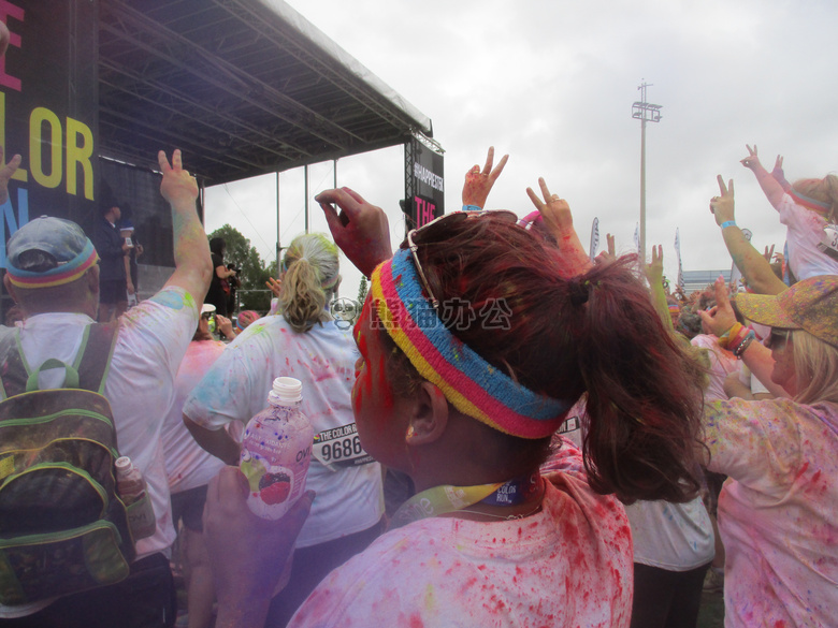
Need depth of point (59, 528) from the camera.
Point (59, 528) sits about 69.5 centimetres away.
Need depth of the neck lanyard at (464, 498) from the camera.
The neck lanyard at (464, 498) sits about 48.9 centimetres away.
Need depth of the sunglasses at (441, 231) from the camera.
The sunglasses at (441, 231) sits about 52.3 centimetres away.
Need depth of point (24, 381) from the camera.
Point (24, 381) sits about 73.0 centimetres away.
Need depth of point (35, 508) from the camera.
Point (35, 508) sits about 68.2 centimetres away.
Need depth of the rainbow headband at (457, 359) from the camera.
The rainbow headband at (457, 359) sits about 47.7 centimetres away.
